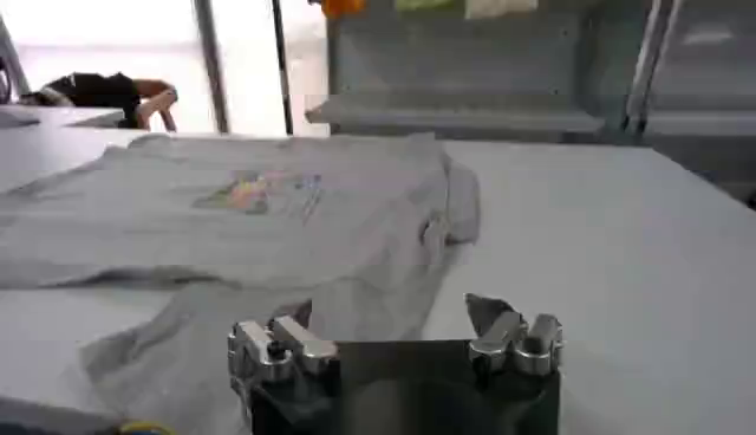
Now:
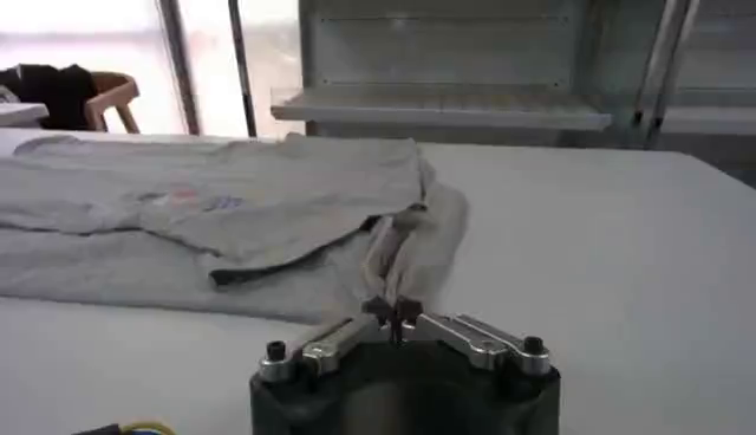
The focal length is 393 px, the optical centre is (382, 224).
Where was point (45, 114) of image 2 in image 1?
[122, 117]
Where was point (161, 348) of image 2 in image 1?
[305, 254]
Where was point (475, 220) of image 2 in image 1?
[488, 191]
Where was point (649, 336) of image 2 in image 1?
[595, 250]
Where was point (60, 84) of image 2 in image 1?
[106, 91]
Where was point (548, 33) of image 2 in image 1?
[550, 46]
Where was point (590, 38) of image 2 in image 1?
[586, 50]
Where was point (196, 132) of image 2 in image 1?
[226, 132]
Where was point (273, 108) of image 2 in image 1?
[307, 112]
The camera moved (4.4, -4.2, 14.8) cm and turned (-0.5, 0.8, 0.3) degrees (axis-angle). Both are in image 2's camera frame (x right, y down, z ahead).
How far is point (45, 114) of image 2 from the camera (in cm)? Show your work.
Same point in image 1: (122, 117)
Lens distortion: small
Without the rotation = (122, 117) rotated by (0.5, -0.8, -0.3) degrees = (113, 114)
Shift in x = 113 - 45 = 68 px
Pixels from centre = 113 - 382 = -269 px
Depth = (focal length · move right - pixels from centre · move ahead) / shift = (393 · 4.4 - (-269) · 14.8) / 68 = (1729.2 - (-3981.2)) / 68 = 5710.4 / 68 = 84.0 cm
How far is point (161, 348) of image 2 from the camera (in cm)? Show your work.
Same point in image 1: (305, 254)
Lens distortion: small
Without the rotation = (305, 254) rotated by (0.5, -0.8, -0.3) degrees = (299, 251)
Shift in x = 299 - 161 = 138 px
Pixels from centre = 299 - 382 = -83 px
Depth = (focal length · move right - pixels from centre · move ahead) / shift = (393 · 4.4 - (-83) · 14.8) / 138 = (1729.2 - (-1228.4)) / 138 = 2957.6 / 138 = 21.4 cm
